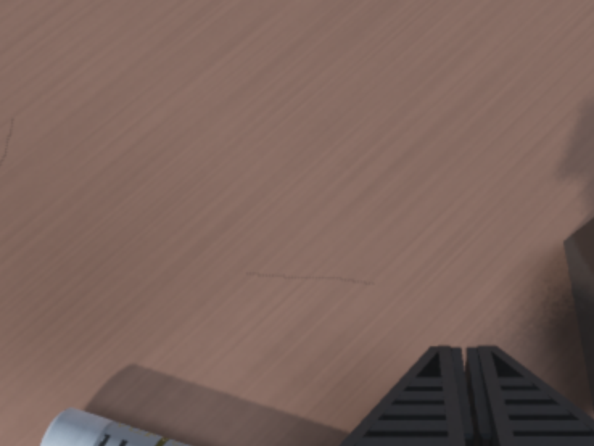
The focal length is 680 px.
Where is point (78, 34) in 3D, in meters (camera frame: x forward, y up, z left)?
(0.190, 0.050, 0.058)

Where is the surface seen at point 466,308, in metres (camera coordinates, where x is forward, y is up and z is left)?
(0.163, -0.021, -0.041)

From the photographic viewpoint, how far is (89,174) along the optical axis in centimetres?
17.9

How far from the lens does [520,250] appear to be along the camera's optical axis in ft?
0.543

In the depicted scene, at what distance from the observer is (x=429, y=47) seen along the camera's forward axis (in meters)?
0.182

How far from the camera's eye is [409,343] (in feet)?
0.531

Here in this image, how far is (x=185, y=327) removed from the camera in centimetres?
16.7

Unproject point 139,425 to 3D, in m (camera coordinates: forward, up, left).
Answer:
(0.162, -0.046, 0.036)

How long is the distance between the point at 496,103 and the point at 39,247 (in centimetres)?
12.1

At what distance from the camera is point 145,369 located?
16.5 centimetres

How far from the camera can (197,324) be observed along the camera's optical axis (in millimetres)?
167

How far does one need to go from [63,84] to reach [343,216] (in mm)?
81

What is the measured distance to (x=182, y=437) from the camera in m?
0.161

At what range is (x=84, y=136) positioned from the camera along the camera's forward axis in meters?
0.182
